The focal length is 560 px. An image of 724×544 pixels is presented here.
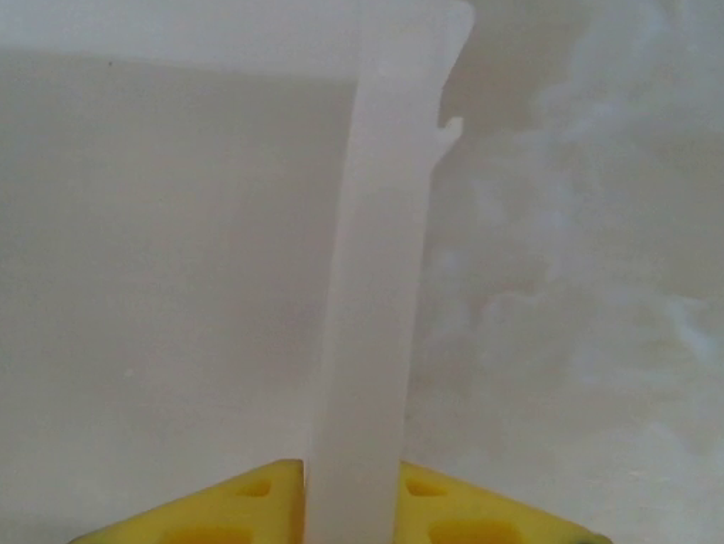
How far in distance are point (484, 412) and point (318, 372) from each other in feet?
0.14

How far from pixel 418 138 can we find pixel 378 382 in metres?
0.03

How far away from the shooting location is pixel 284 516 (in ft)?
0.23

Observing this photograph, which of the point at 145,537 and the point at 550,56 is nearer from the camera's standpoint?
the point at 145,537

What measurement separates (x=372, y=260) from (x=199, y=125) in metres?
0.09

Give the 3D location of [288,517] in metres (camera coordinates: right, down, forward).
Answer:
(-0.009, 0.031, 0.070)

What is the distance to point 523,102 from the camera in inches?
5.77

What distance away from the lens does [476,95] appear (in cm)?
14.6

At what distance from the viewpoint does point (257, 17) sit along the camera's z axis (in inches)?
4.99

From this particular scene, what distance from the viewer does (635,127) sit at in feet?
0.48

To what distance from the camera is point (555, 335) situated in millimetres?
145

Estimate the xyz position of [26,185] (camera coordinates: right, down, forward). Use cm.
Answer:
(-8.6, -2.2, 13.9)

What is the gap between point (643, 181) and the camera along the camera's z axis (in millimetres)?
147

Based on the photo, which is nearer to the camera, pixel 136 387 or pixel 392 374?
pixel 392 374

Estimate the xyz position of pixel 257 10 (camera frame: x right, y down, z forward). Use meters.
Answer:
(-0.024, -0.059, 0.125)

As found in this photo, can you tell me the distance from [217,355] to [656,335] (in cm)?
11.2

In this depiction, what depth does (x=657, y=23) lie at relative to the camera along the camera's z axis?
148 millimetres

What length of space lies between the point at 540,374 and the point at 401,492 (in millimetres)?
78

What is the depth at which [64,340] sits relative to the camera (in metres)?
0.14

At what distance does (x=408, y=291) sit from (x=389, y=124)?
21mm
